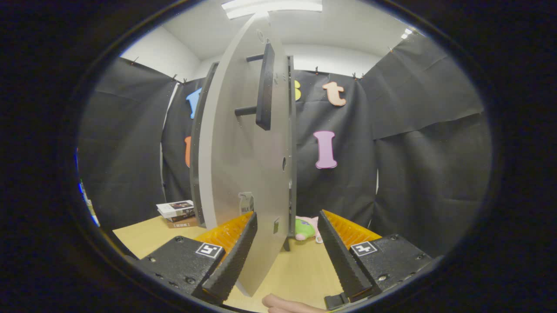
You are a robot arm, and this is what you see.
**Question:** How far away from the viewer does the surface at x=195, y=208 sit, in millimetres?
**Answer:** 445 millimetres.

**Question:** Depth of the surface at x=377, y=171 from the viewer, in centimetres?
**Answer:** 87.9 centimetres.

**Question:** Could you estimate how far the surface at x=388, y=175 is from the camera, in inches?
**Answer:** 30.1 inches.

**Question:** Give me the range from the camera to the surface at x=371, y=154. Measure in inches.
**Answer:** 35.3 inches.

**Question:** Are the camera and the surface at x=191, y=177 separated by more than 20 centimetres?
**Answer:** Yes.

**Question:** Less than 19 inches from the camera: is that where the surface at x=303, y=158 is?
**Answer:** No.

